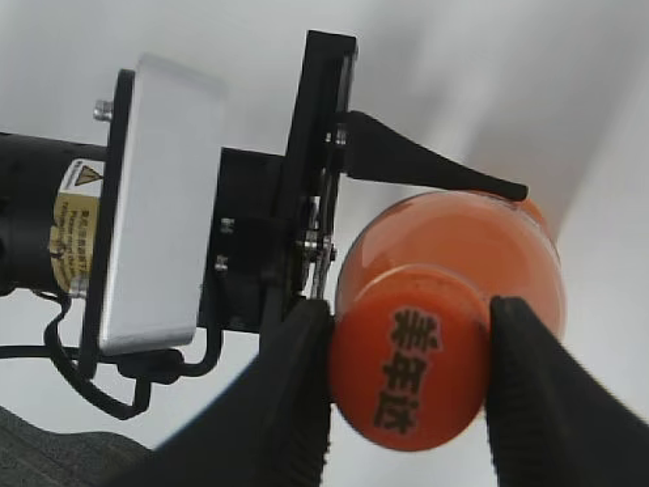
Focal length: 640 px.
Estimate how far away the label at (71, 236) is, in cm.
22.1
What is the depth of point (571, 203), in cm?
33.3
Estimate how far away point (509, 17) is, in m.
0.335
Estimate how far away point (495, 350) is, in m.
0.106
